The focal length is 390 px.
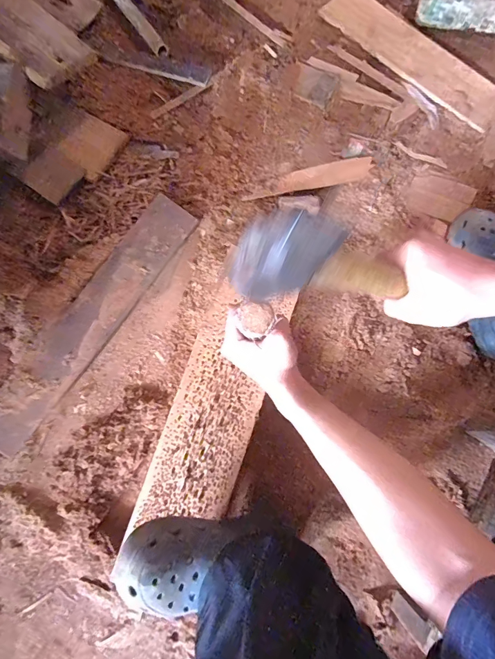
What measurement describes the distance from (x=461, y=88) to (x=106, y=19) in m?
0.700

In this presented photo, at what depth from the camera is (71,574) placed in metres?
0.576

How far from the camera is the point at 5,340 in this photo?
2.102 feet

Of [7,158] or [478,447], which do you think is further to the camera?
[7,158]

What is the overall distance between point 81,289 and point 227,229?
262 millimetres

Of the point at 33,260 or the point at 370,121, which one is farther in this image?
the point at 370,121

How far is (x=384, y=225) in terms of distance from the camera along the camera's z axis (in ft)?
2.253

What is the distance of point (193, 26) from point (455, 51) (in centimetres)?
52.9

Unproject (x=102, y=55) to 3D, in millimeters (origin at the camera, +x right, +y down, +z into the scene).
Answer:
(-279, -528, 749)

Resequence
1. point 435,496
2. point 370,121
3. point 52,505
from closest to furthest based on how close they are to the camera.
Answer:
1. point 435,496
2. point 52,505
3. point 370,121

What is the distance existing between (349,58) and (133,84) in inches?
16.70

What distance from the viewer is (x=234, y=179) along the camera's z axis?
70.9 cm

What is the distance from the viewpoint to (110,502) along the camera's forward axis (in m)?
0.604

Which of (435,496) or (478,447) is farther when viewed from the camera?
(478,447)

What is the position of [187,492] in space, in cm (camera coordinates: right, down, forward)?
(-8.3, 22.5, 53.8)

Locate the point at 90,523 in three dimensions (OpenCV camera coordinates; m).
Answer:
(-0.232, 0.288, 0.576)

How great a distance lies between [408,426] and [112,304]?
0.512 metres

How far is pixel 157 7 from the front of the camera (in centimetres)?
81.5

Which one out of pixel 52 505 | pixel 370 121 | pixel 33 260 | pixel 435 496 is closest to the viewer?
pixel 435 496

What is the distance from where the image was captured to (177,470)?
0.546 meters

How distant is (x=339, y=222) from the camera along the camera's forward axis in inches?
27.20

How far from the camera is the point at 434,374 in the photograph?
24.49 inches

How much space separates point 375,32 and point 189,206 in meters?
0.515
